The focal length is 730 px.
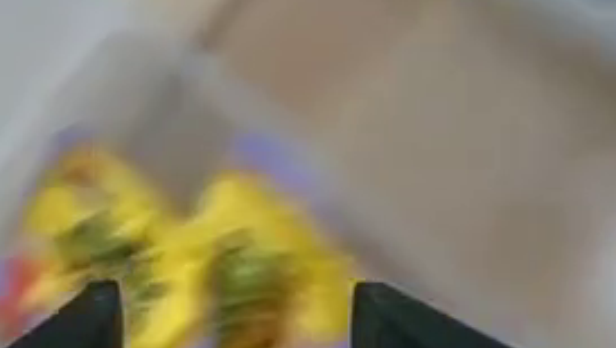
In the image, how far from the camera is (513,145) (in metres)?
0.218

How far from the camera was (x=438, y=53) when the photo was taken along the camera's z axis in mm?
222

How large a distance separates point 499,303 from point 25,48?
0.558 feet

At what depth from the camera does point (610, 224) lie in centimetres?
21.5

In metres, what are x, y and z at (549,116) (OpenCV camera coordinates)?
(0.065, -0.016, 0.218)

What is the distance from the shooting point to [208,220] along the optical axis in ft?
0.652

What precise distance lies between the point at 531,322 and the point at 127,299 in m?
0.113

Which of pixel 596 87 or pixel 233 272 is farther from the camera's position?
pixel 596 87

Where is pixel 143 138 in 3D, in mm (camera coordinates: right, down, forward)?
(-54, -11, 232)

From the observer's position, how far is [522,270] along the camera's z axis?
217mm

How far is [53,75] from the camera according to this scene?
0.237 meters

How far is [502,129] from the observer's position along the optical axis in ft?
0.719

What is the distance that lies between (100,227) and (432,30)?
0.112 m

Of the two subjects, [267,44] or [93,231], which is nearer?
[93,231]

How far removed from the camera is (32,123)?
237 mm

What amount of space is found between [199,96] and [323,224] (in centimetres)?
5.6

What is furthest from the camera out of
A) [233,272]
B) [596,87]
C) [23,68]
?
[23,68]

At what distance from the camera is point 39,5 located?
9.39 inches

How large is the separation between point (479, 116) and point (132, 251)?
106 mm

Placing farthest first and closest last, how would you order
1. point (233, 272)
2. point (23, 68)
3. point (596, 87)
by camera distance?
point (23, 68) → point (596, 87) → point (233, 272)

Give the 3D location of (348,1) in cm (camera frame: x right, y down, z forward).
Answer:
(1.1, -5.2, 22.6)

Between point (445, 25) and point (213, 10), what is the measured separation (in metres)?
0.070

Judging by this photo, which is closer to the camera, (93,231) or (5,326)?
(93,231)
